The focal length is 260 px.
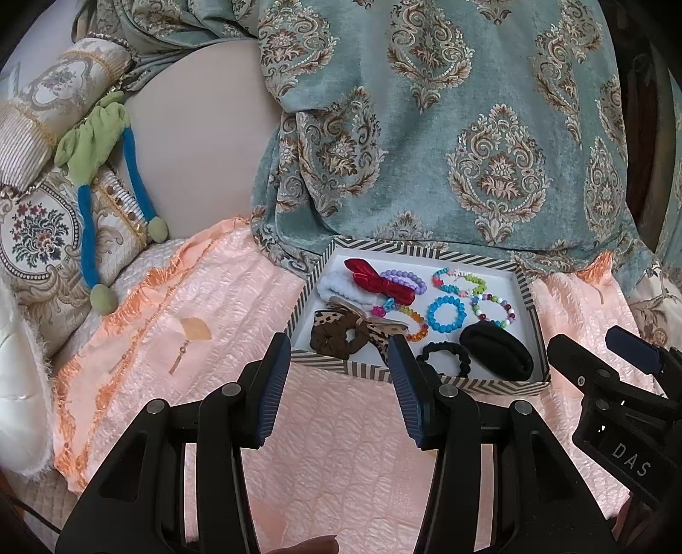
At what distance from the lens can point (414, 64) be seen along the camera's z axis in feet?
1.00

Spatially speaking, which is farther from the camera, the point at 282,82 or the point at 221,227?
the point at 221,227

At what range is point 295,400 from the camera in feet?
0.88

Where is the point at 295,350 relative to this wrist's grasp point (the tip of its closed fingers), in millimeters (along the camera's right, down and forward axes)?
(-47, 45, 156)

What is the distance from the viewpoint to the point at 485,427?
6.3cm

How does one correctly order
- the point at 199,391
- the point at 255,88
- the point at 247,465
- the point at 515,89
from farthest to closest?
the point at 255,88 > the point at 515,89 > the point at 199,391 > the point at 247,465

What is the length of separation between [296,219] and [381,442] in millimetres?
390

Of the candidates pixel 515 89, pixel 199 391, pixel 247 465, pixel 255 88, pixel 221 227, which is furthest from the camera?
pixel 221 227

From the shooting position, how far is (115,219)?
1.627ft

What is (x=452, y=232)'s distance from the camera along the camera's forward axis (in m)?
0.43

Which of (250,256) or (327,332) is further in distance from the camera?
(250,256)

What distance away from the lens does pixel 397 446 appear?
22.1cm

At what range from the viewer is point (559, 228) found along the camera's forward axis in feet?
1.22

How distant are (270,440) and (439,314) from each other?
0.27 m

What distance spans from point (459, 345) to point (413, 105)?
0.37 meters

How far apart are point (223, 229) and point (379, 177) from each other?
0.37 m

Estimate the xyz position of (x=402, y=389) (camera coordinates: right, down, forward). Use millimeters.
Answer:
(25, 43, 93)

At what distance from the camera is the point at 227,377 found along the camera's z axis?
0.27 m

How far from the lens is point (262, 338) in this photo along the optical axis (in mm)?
325

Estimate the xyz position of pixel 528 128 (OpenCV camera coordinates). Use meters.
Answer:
(0.354, -0.279, 0.330)

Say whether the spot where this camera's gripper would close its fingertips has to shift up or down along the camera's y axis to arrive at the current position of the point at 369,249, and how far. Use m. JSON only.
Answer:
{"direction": "up", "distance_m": 0.085}

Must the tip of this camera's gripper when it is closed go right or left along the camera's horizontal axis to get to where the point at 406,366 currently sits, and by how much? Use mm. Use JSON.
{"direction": "right", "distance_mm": 26}

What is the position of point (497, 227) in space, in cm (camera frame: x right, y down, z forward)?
(29.4, -9.5, 41.5)

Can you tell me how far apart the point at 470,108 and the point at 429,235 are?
25.9 centimetres

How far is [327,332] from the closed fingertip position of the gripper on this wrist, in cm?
17.0

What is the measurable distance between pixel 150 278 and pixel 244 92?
0.42 m

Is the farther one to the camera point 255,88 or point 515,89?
point 255,88
